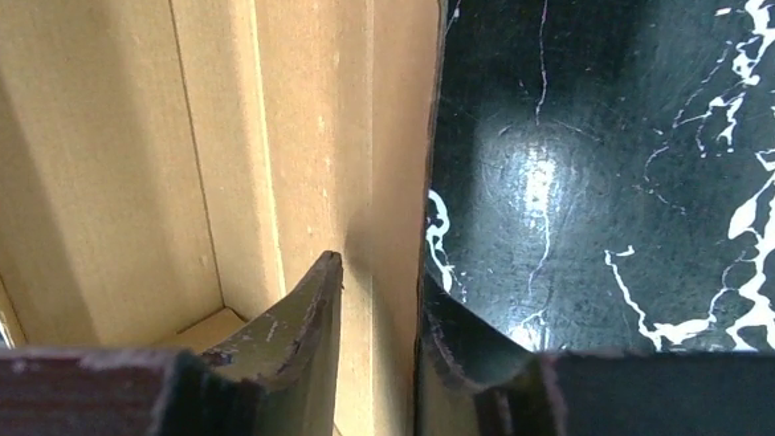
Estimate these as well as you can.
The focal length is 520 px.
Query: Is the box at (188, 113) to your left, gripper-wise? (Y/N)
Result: Y
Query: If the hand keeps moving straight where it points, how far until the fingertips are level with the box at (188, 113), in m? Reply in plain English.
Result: The along-axis distance from the fingertips to the box at (188, 113) works out to 0.096 meters.
